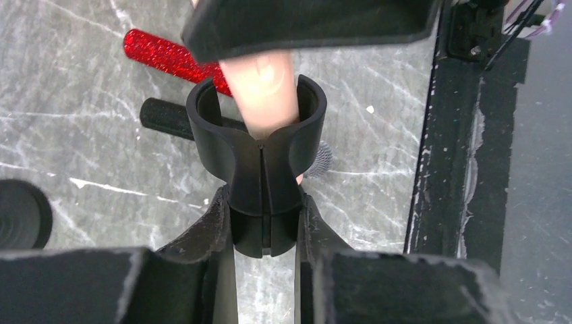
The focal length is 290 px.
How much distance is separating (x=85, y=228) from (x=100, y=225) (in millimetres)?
18

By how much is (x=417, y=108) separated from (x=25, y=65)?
0.53 meters

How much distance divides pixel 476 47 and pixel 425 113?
0.11 metres

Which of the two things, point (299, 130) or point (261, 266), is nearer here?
point (299, 130)

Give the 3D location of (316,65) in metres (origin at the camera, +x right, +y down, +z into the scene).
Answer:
(0.042, -0.133, 0.394)

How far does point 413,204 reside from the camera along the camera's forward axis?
373mm

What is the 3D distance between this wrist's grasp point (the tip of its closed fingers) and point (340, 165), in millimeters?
240

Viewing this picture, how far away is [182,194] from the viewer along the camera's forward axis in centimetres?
36.7

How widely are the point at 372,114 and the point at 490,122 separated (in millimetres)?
159

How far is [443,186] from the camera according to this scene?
1.225 feet

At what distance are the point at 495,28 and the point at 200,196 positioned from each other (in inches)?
17.89

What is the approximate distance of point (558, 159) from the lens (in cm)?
37.9

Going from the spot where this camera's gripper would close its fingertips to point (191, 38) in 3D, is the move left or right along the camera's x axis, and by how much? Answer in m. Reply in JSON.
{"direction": "left", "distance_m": 0.024}

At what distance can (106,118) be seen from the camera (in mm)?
377

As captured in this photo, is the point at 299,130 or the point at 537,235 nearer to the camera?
the point at 299,130

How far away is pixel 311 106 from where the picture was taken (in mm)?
165

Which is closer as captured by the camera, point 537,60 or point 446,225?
point 446,225

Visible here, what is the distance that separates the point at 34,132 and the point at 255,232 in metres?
0.41

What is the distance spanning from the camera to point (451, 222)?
0.37 m

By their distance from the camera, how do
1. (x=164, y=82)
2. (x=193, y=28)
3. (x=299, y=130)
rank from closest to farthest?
(x=193, y=28), (x=299, y=130), (x=164, y=82)

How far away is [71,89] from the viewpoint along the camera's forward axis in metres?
0.38

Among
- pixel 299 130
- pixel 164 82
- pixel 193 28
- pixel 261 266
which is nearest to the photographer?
pixel 193 28

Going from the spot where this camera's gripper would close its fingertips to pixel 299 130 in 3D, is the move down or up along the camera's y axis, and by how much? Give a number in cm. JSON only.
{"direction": "up", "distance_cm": 3.4}

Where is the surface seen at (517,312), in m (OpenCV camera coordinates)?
(0.024, 0.015, 0.030)

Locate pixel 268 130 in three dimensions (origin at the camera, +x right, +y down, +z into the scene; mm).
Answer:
(-8, -17, 149)

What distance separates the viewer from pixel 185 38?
0.315 feet

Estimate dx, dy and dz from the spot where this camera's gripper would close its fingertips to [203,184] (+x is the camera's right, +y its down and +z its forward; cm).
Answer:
(-9.8, 0.9, 21.9)
